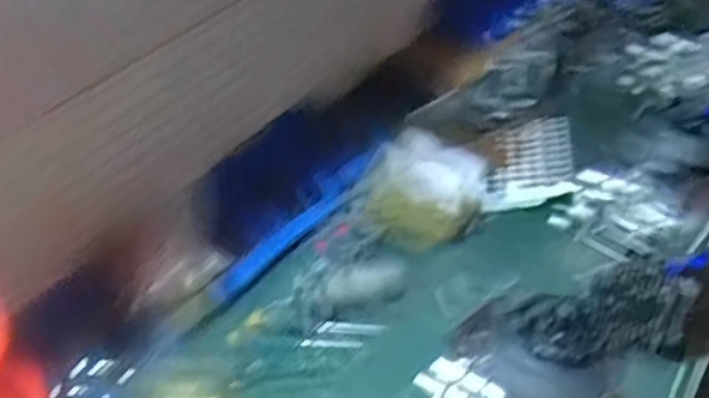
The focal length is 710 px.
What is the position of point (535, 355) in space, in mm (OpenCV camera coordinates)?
(140, 121, 552)

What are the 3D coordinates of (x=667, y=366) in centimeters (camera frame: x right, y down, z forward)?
(39.4, 21.0, 89.7)

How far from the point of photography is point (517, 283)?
3.352 feet

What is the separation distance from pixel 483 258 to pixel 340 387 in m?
0.313

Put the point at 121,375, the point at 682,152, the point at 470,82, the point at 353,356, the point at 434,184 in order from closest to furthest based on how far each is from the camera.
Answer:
the point at 682,152
the point at 121,375
the point at 353,356
the point at 434,184
the point at 470,82

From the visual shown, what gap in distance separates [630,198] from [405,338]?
13.80 inches

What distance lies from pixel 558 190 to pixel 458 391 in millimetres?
570

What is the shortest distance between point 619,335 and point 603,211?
168 millimetres

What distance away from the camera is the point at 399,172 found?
107.7 cm

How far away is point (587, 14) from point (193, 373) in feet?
3.987

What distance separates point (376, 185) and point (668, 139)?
0.465m

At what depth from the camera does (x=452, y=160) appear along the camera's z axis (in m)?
1.110

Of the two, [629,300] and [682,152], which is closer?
[682,152]

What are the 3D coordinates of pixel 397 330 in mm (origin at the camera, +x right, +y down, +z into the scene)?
(59, 181, 985)

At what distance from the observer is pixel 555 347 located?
55.4 centimetres

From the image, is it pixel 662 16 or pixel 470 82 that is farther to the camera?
pixel 662 16

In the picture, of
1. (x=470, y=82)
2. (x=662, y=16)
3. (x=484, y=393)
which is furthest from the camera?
(x=662, y=16)

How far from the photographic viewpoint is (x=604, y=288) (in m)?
0.883

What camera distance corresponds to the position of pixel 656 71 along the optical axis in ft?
3.662

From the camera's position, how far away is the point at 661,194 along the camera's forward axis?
0.794 m

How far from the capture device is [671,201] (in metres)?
0.795

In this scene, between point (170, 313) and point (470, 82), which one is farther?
point (470, 82)

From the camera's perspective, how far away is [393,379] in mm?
942
